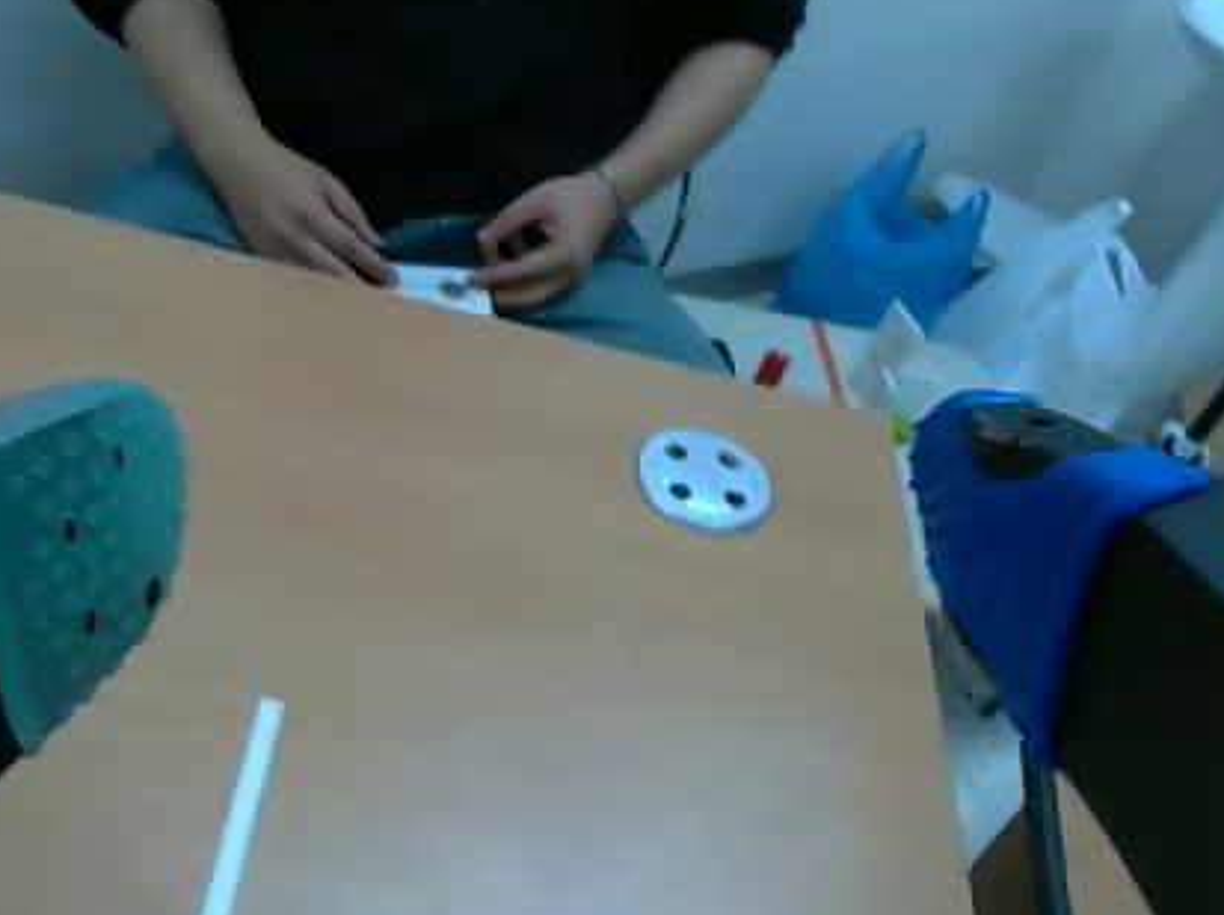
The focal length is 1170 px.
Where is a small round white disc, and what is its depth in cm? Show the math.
Position in the image: (703, 481)
Edge pixels: (637, 458), (769, 502)
Apparent size = sqrt((769 - 637)**2 + (502 - 458)**2) = 139 px
Actual size ~ 7.3 cm
Depth = focal length * actual size / apparent size = 1170 * 7.3 / 139 = 61.4 cm
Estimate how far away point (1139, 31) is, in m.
2.202
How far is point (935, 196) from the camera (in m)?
2.121
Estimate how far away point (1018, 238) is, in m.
2.037
